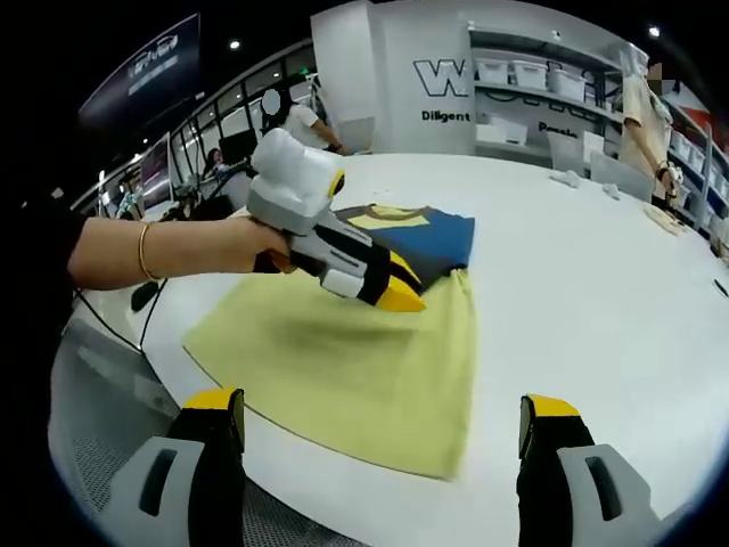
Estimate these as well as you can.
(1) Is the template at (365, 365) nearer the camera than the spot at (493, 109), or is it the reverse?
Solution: template at (365, 365)
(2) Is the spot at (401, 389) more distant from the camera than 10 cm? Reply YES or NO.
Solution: YES
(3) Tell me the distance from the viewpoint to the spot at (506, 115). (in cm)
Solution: 176.2
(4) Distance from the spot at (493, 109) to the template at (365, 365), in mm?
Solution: 2730
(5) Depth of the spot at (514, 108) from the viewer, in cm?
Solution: 167.3
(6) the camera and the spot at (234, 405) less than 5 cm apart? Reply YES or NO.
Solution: NO
